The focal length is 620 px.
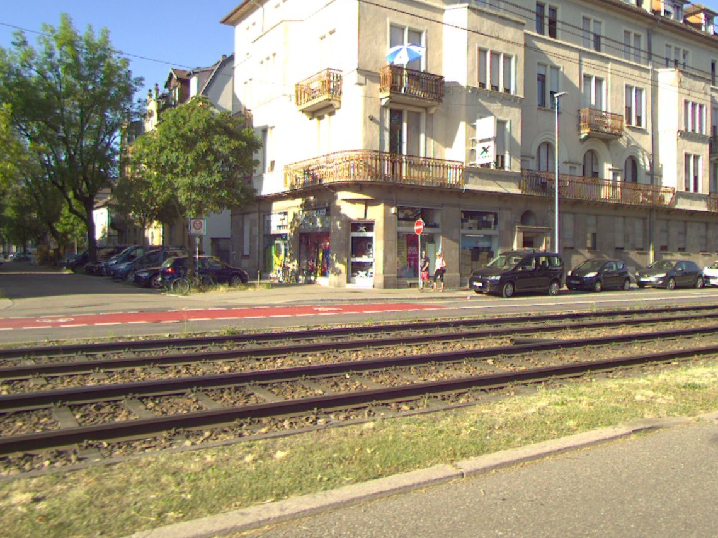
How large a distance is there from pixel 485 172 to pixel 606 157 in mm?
10489

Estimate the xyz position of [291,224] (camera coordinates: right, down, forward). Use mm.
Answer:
(-3371, -2174, 31110)

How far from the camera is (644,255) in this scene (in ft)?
125

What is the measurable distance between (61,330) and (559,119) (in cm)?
2896

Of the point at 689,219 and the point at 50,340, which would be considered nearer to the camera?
the point at 50,340

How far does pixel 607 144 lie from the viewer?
1414 inches

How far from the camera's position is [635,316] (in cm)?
1586

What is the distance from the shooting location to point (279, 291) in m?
23.4

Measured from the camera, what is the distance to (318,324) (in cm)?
1229

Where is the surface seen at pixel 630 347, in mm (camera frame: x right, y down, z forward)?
(4553, 1249, 10508)

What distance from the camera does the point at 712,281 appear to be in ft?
111

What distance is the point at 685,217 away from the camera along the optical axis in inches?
1600

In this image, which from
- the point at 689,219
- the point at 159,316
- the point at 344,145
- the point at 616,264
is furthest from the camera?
the point at 689,219

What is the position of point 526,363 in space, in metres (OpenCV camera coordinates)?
(2.39, 1.29, 8.95)

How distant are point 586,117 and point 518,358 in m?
29.6

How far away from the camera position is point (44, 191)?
54.9 m

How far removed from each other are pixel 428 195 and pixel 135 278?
14.4 meters

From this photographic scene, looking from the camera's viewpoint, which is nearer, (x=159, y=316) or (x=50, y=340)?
(x=50, y=340)

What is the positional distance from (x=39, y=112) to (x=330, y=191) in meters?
22.6

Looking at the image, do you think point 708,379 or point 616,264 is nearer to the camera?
point 708,379

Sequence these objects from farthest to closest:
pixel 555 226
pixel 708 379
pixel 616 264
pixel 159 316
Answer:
pixel 555 226
pixel 616 264
pixel 159 316
pixel 708 379

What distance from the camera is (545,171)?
33.7m

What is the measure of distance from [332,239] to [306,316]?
43.2ft
